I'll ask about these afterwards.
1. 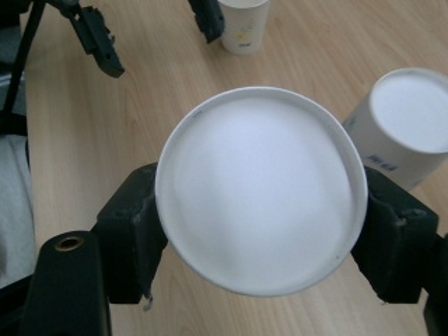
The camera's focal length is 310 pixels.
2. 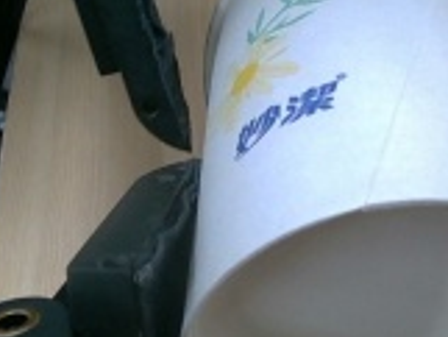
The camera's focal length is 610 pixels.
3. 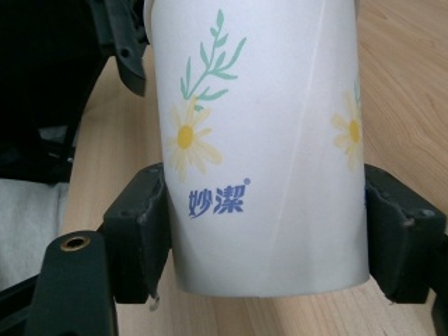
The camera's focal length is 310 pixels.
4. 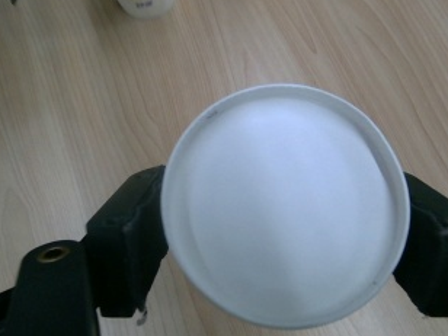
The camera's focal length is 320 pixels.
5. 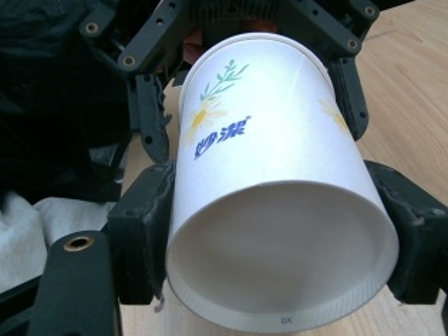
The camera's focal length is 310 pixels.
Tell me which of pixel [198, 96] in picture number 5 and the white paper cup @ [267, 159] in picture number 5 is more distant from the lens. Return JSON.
{"value": "pixel [198, 96] in picture number 5"}
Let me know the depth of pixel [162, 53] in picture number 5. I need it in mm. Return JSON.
{"value_mm": 147}
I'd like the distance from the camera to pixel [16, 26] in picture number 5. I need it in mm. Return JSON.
{"value_mm": 264}
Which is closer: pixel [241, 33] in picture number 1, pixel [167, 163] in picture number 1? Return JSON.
{"value": "pixel [167, 163] in picture number 1"}
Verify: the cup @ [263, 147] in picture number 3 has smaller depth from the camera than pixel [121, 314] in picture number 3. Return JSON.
{"value": true}
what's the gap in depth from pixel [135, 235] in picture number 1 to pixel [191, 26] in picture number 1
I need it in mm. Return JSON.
{"value_mm": 357}
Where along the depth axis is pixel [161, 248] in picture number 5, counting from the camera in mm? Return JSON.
{"value_mm": 76}
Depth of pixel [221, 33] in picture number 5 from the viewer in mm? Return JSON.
{"value_mm": 172}
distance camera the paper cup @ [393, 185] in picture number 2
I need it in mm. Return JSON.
{"value_mm": 58}
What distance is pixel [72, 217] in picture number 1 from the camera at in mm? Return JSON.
{"value_mm": 323}
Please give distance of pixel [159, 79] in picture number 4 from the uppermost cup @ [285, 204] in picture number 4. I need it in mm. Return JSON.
{"value_mm": 233}
